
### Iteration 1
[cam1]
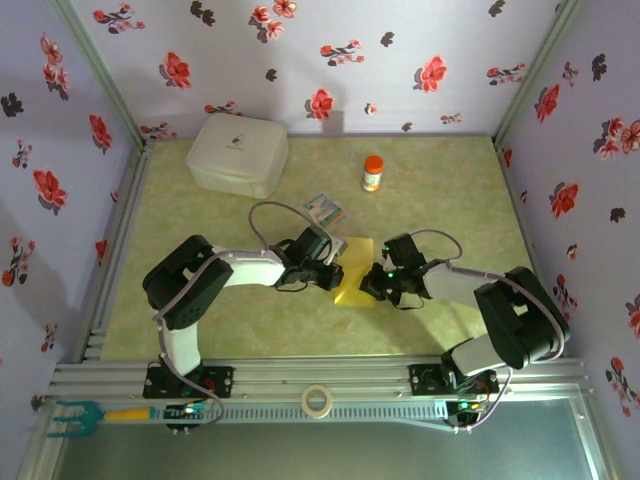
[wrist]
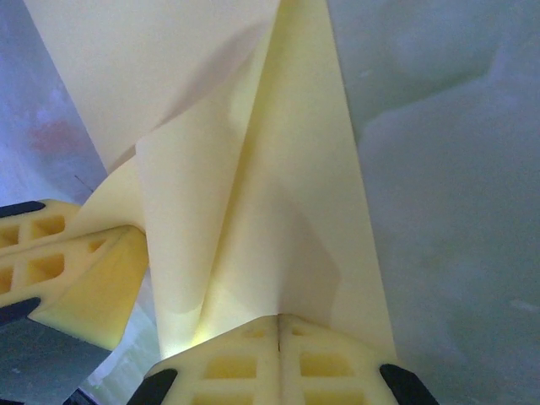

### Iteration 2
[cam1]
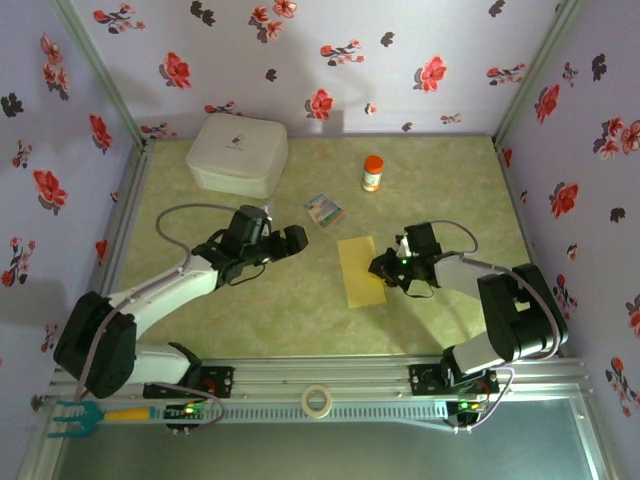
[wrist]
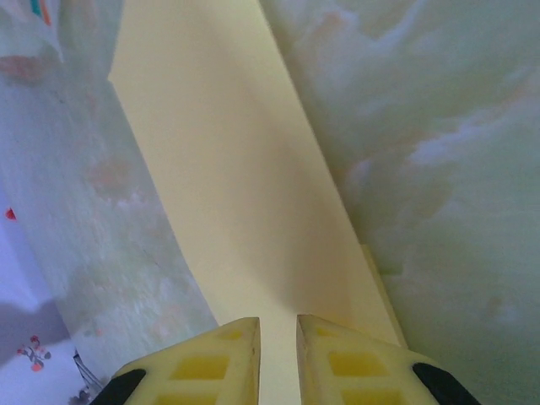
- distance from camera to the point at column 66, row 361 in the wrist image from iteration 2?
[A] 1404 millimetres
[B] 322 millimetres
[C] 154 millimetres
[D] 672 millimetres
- D
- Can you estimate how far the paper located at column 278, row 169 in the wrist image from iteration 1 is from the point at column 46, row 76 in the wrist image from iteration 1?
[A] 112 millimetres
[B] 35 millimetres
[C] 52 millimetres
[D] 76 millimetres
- A
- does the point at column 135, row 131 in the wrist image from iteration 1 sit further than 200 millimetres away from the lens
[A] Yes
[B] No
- B
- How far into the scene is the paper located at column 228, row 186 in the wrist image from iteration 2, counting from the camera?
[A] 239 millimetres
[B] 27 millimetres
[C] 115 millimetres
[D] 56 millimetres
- C
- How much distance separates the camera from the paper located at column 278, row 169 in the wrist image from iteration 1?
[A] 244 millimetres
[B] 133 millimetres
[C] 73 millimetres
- C
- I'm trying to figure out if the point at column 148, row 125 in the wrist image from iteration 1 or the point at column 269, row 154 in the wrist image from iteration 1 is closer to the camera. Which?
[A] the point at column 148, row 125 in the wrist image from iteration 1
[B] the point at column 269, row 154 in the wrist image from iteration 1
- B
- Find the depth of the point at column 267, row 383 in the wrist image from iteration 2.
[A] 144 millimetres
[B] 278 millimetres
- A
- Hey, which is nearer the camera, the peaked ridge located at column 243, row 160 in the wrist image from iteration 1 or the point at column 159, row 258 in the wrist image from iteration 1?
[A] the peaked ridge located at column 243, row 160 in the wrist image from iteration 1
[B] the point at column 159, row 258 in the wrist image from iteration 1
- A
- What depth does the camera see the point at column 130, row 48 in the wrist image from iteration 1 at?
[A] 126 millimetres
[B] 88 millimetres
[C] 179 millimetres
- B
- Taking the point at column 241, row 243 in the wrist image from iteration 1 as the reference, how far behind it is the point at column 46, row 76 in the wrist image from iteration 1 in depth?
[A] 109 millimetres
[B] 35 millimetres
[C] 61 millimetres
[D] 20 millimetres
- B
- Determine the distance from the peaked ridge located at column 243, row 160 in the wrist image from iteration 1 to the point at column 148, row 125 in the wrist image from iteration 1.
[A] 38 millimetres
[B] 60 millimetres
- A
